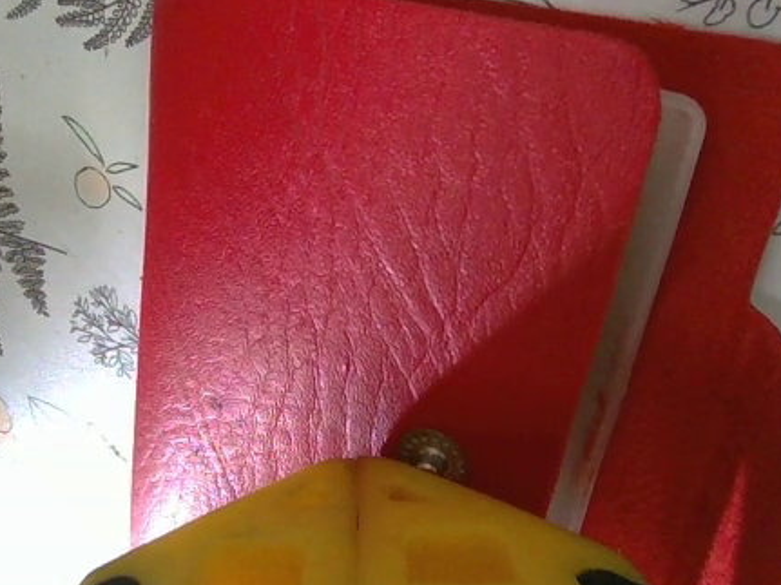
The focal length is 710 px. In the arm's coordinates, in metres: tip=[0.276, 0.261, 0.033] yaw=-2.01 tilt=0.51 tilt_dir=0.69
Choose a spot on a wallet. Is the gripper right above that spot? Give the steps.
Wallet: pixel (361, 247)
Spot straight below the gripper: (415, 424)
Error right in the picture ≈ -0.002 m
Error up in the picture ≈ 0.032 m
Picture right, in the arm's axes = (cos(yaw), sin(yaw)) = (cos(-2.01), sin(-2.01)) = (-0.425, -0.905)
Picture up, in the arm's axes = (-sin(yaw), cos(yaw)) = (0.905, -0.425)
Move = error right × picture right + error up × picture up = -0.002 × (-0.425, -0.905) + 0.032 × (0.905, -0.425) = (0.030, -0.012) m
Goal = tip + move = (0.276, 0.261) + (0.030, -0.012) = (0.306, 0.249) m
Distance to move = √(0.030² + (-0.012)²) = 0.032 m
Lined up (within 0.02 m)? 0.032 ≥ 0.02, so no
